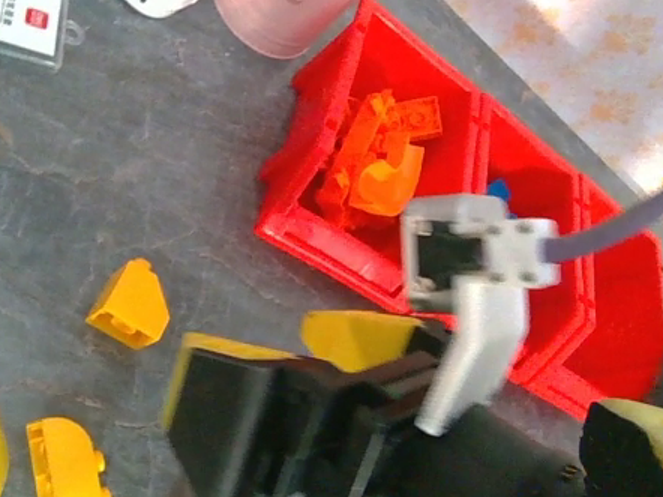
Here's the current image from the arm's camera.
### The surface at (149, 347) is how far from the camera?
I'd say 12.3 in.

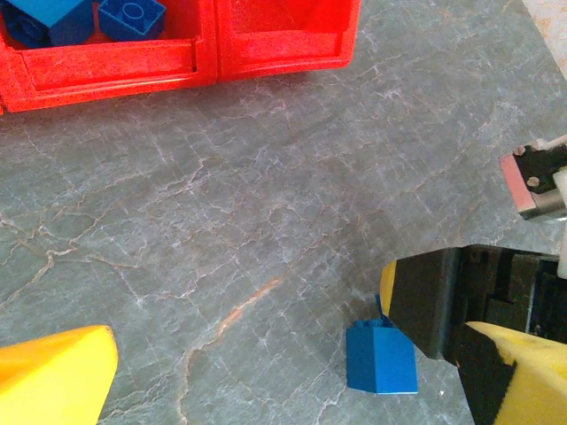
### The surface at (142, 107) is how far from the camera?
I'd say 9.3 in.

